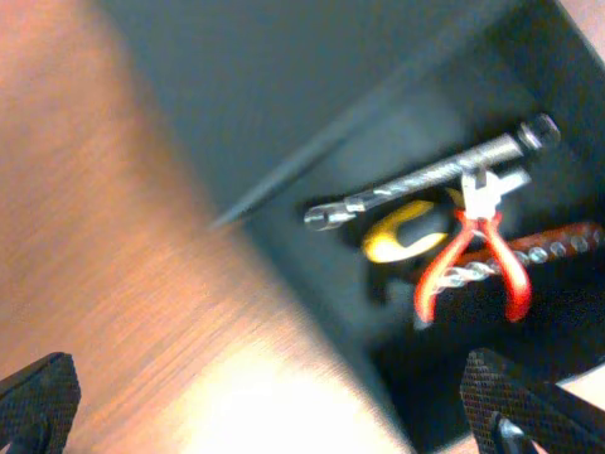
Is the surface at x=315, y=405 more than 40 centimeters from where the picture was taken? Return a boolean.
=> false
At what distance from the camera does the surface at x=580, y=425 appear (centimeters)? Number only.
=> 6
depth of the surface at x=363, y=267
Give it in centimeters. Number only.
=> 31
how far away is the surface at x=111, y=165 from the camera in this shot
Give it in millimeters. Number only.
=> 311
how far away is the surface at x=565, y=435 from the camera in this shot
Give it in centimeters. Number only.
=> 7
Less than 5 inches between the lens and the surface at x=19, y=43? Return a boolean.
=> false
